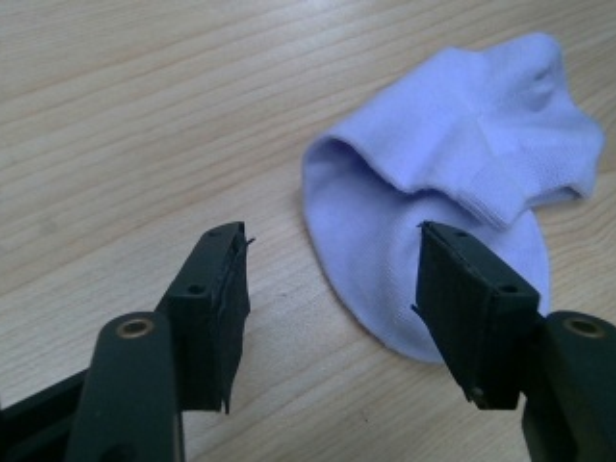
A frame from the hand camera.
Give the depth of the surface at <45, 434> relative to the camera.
2.3 in

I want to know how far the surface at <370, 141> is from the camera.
5.2 in

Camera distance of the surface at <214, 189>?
5.8 in

